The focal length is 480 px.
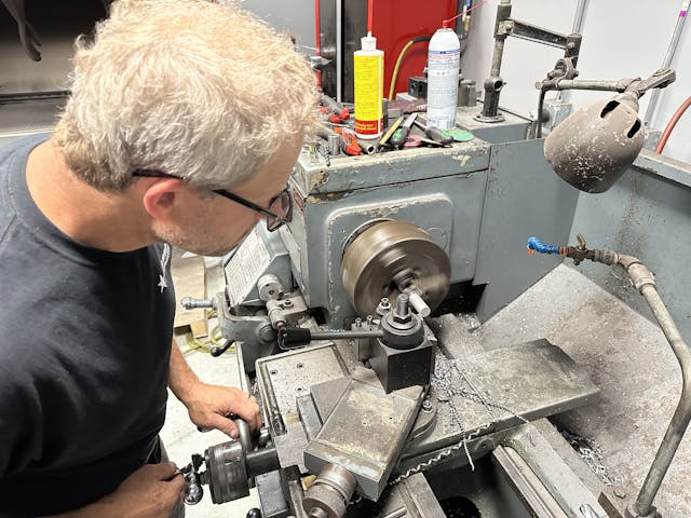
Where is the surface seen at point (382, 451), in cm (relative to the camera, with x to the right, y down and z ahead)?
(5, 28, 71)

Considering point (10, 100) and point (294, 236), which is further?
point (10, 100)

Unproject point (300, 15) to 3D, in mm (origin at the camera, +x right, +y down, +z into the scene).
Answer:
(-215, -1171, 2324)

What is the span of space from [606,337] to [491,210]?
419mm

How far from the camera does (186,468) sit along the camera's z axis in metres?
0.91

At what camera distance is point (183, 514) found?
1118mm

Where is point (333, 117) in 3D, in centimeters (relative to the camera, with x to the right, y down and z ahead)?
(-4, -40, 137)

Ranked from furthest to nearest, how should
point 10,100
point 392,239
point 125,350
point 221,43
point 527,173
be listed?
point 10,100 > point 527,173 > point 392,239 > point 125,350 > point 221,43

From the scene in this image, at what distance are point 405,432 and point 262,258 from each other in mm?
786

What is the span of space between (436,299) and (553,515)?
1.65ft

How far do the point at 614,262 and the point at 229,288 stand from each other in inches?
42.4

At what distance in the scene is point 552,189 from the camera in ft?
4.21

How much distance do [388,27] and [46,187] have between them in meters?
1.79

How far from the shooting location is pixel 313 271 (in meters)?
1.14

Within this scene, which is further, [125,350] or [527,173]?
[527,173]

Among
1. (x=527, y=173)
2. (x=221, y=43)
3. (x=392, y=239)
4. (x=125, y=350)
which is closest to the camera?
(x=221, y=43)

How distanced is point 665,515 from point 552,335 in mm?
494

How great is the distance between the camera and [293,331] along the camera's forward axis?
83cm

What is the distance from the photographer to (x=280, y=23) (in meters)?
2.31

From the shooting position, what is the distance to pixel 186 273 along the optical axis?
2549 mm

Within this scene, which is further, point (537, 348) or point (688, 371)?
point (537, 348)

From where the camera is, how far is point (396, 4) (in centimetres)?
203

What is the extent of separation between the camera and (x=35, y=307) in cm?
59
